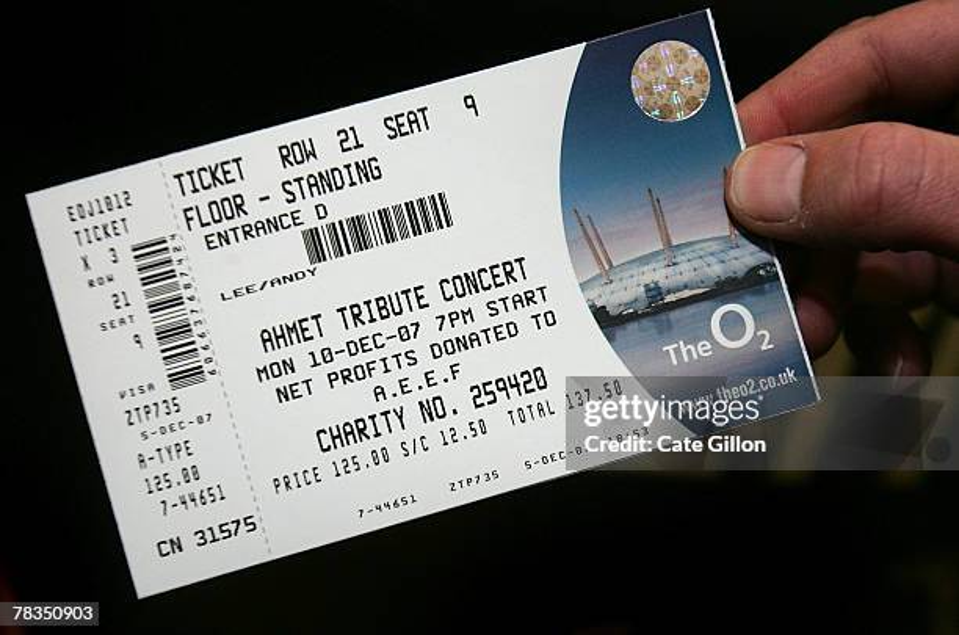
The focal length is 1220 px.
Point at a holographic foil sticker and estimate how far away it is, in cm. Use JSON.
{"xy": [671, 80], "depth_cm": 24.8}
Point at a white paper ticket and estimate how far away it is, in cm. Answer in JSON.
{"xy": [405, 295], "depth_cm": 24.4}
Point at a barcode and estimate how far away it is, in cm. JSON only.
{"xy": [168, 312], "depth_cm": 24.3}
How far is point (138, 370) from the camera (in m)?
0.244
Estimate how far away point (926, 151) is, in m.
0.238
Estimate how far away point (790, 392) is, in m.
0.249
